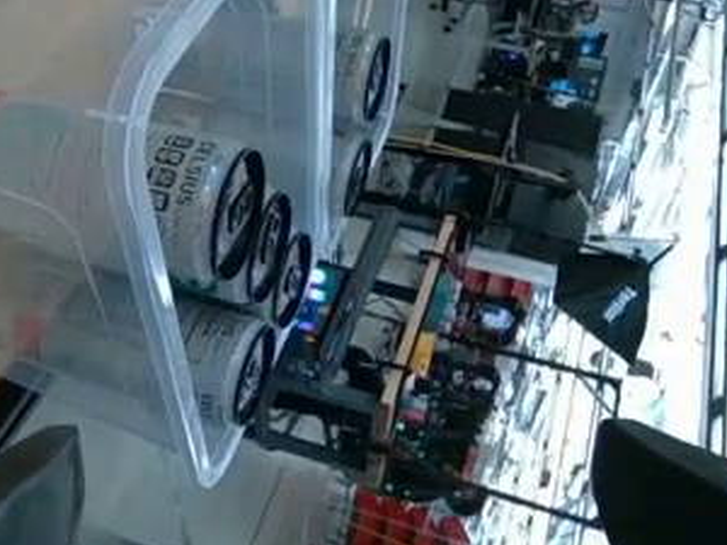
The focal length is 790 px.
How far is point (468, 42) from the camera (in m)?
5.141
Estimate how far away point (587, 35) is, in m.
5.099
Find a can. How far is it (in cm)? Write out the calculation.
Location: (289, 294)
Edge pixels: (278, 328), (307, 236)
Apparent span = √((307 − 278)² + (328 − 236)²) = 96 px
True span ≈ 5.0 cm
Depth = focal length × true span ÷ apparent span = 790 × 5.0 ÷ 96 = 41.1 cm
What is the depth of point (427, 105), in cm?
476.4
